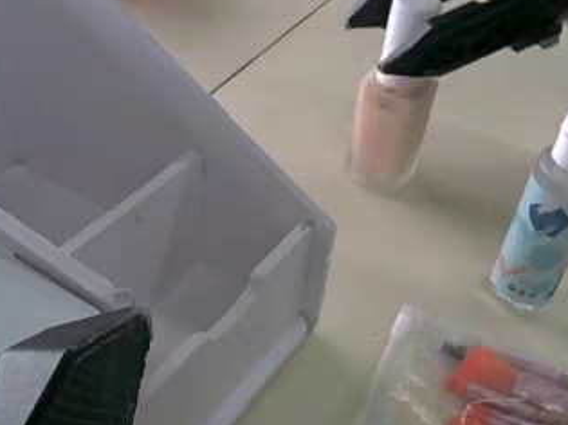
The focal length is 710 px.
What is the true 3D distance from the point at (379, 370) to the point at (433, 362)? -> approx. 2.6cm
distance camera the point at (433, 362) -> approx. 31.1cm
Report the depth value at the point at (379, 370). -> approx. 30.6cm
What is the distance between the camera and the point at (265, 44)? -> approx. 51.6cm
From the viewpoint of this shot, is the point at (255, 310) under 60cm away? Yes or no? -> yes
Please compute the straight-line distance between the point at (302, 215) and the point at (276, 362). -> approx. 6.3cm
